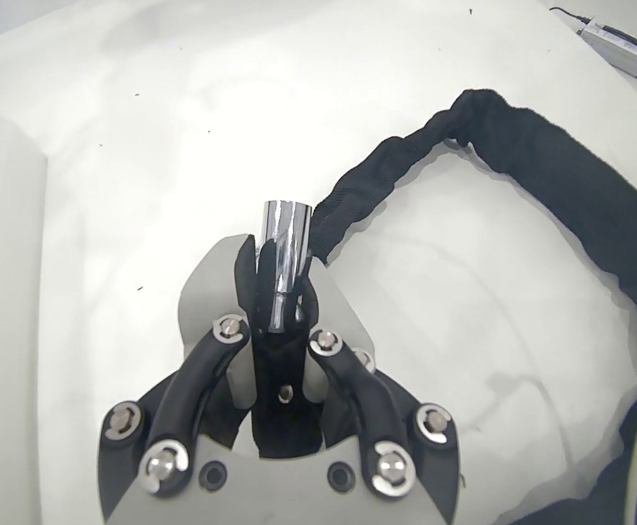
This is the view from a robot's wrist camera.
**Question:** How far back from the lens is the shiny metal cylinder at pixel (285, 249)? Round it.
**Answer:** 11 cm

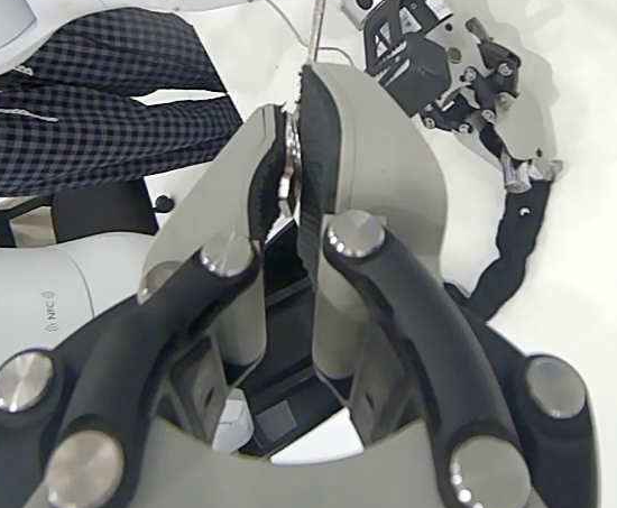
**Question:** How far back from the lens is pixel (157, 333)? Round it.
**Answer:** 8 cm

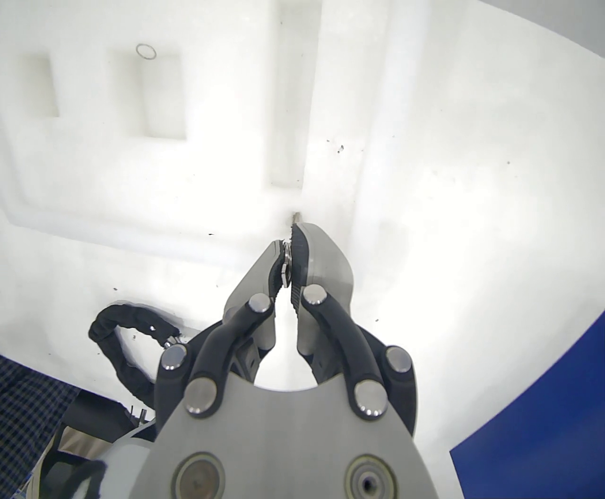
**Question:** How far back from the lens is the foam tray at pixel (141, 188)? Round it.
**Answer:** 21 cm

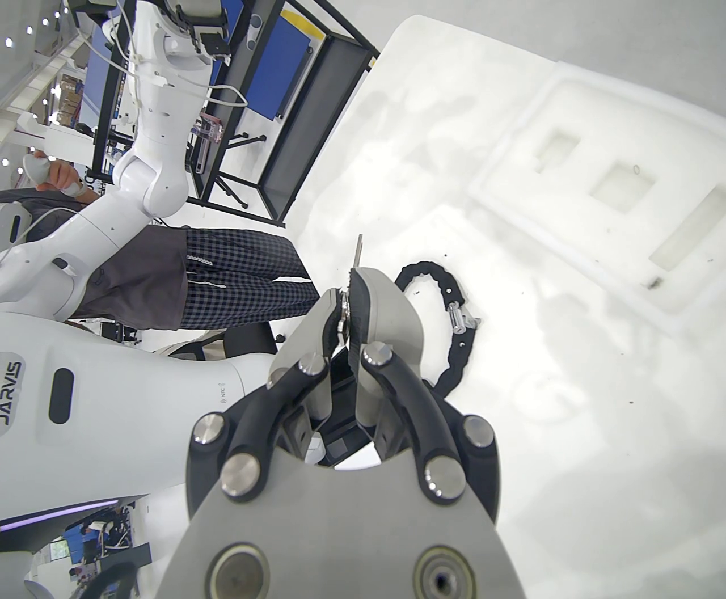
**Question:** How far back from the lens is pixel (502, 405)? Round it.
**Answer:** 39 cm

